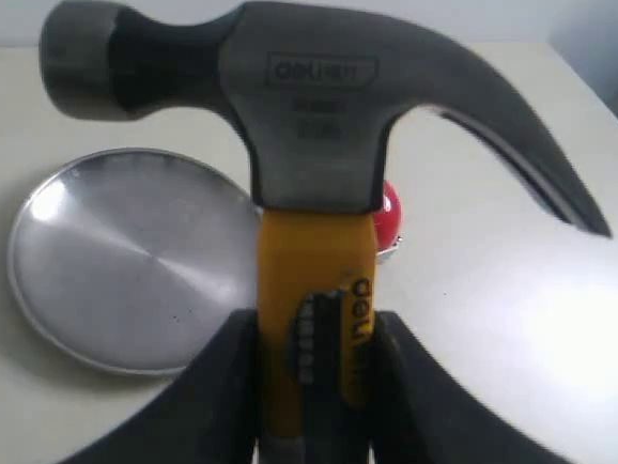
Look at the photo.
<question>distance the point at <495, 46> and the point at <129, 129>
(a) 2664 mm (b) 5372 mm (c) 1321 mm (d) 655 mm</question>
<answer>d</answer>
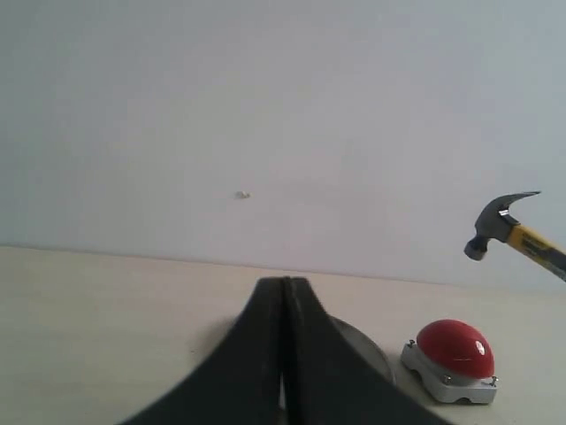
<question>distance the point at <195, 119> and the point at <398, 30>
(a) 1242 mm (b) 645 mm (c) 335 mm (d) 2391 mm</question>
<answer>c</answer>
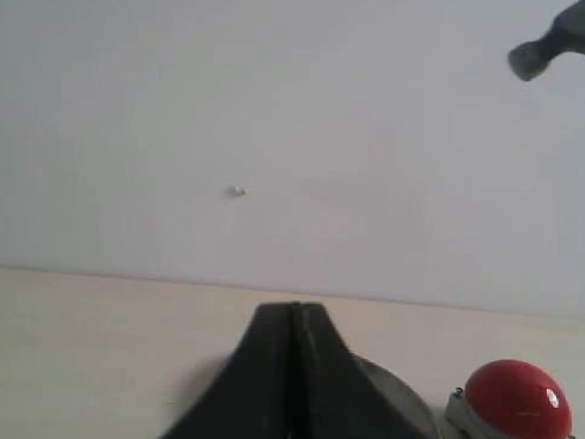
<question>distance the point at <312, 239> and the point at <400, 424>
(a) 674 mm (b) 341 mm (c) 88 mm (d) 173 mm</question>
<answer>a</answer>
